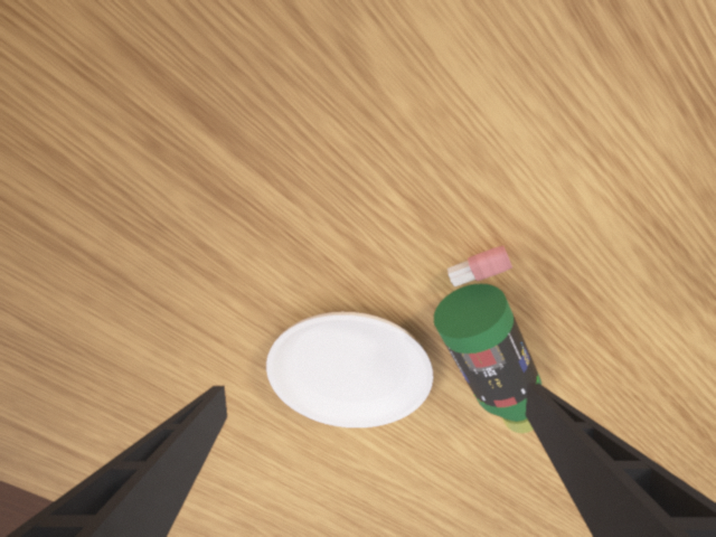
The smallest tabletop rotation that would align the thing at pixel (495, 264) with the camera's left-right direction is 29°.
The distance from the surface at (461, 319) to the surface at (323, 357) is 13 cm.
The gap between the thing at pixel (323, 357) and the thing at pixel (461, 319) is 2 cm.
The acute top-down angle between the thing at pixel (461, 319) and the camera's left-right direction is 62°.
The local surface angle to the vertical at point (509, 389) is 80°.
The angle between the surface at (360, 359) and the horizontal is 0°.
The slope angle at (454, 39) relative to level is 0°.
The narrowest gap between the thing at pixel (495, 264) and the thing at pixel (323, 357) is 5 cm.
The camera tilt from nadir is 35°.
